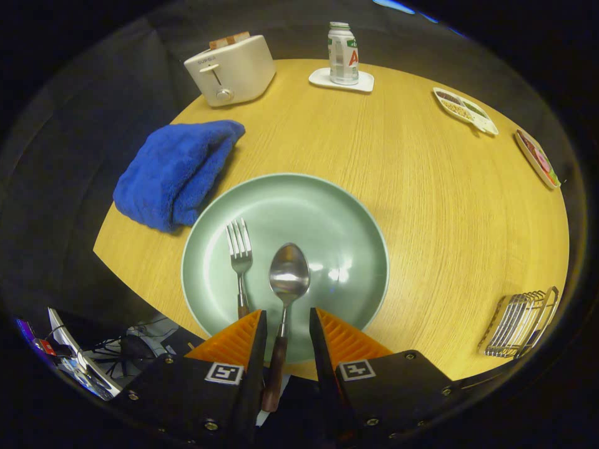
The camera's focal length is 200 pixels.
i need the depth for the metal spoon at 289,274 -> 7.1 in
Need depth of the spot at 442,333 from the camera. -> 6.0 in
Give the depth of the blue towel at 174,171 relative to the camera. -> 7.4 in
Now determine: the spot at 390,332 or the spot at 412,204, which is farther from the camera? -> the spot at 412,204
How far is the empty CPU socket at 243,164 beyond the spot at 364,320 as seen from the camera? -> empty CPU socket not visible
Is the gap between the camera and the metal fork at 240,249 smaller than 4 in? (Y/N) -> N
